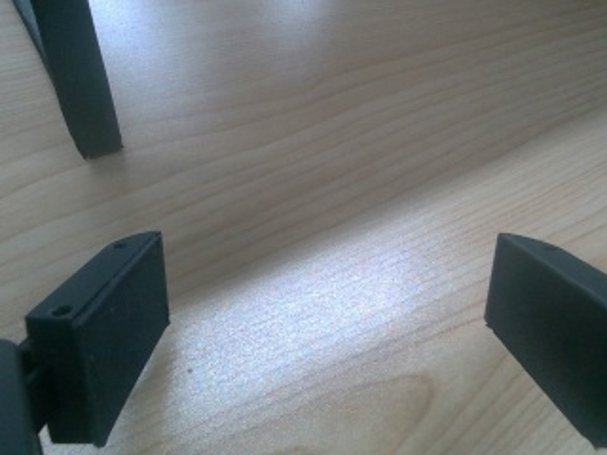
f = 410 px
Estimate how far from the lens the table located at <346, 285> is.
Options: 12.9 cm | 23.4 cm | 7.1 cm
12.9 cm
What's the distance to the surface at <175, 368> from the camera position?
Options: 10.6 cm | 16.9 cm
10.6 cm
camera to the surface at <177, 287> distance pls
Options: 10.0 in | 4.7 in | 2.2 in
4.7 in
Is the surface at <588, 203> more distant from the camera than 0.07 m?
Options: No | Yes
Yes
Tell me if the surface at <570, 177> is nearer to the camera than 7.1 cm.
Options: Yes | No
No
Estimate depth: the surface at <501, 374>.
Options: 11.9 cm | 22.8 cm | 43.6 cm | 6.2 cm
11.9 cm
